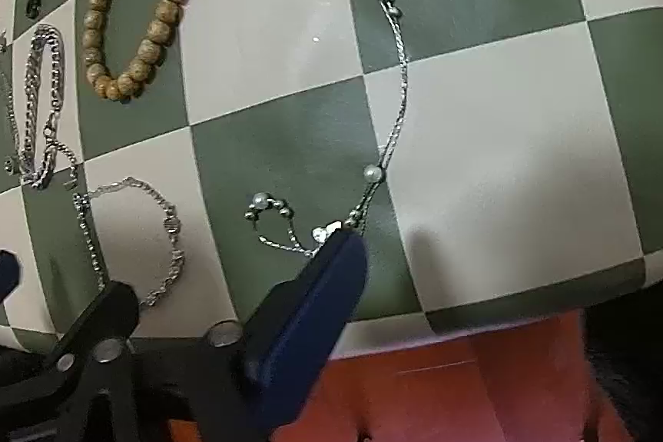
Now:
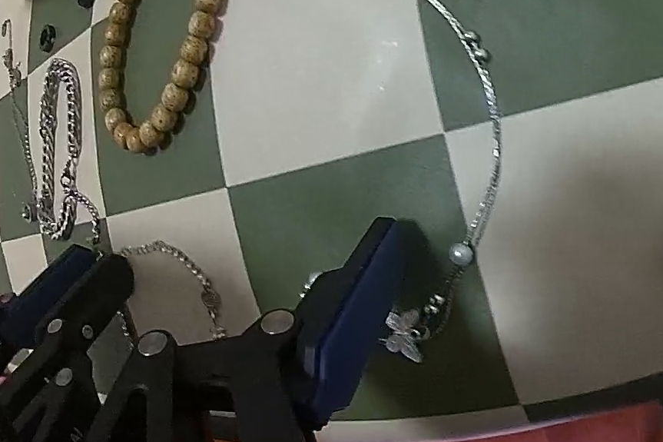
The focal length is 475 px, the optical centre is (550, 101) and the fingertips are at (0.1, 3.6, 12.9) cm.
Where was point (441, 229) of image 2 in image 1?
[358, 153]
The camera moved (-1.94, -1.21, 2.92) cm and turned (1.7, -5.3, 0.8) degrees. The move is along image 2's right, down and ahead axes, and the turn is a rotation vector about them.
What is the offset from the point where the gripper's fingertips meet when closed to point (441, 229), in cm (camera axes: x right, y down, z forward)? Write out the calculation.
In image 1: (358, 153)
Lens distortion: small
Without the rotation = (358, 153) rotated by (-1.7, 5.3, -0.8) degrees = (408, 168)
Shift in y = 168 - 229 = -61 px
Pixels from centre = 168 - 101 = 67 px
Depth = (focal length * move down - pixels from centre * move ahead) / shift = (475 * (-1.21) - 67 * 2.92) / (-61) = (-574.75 - 195.64) / (-61) = -770.39 / (-61) = 12.6 cm
Right of the camera ≈ -3.0 cm
Down from the camera ≈ 3.5 cm
Offset = (right, down, depth) - fingertips = (-3.0, 3.5, 12.6) - (0.1, 3.6, 12.9) = (-3.1, -0.1, -0.3) cm
Between the fingers? maybe
